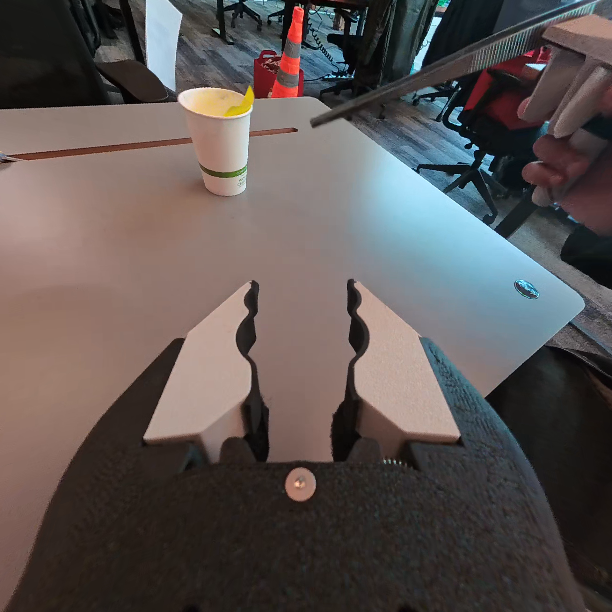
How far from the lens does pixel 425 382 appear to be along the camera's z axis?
0.075m

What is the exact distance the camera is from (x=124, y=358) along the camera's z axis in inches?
9.31

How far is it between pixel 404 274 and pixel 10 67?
0.984 meters

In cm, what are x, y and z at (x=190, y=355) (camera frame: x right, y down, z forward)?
(-3.8, 1.6, 8.4)

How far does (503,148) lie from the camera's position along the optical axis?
1.426 m

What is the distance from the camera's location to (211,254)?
0.322 metres

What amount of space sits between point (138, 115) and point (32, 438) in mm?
566

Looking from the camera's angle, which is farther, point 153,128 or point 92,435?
point 153,128

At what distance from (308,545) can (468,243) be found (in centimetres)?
47.7

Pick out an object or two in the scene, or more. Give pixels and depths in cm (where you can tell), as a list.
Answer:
- white paper cup (222,145): 32.8 cm
- red bag (265,73): 213.1 cm
- yellow paper scrap (243,104)
- strip (430,76): 18.0 cm
- orange cone (291,56): 130.8 cm
- grey table (364,215): 41.6 cm

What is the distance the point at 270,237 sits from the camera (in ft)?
1.167

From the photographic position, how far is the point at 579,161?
0.222 metres

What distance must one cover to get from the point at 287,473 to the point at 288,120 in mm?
698

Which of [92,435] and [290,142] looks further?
[290,142]

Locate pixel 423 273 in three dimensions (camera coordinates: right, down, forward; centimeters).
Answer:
(16.4, -4.5, 35.9)

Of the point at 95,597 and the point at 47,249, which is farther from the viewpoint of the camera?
the point at 47,249

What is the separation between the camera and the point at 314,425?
227mm

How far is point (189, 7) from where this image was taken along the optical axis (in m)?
4.011
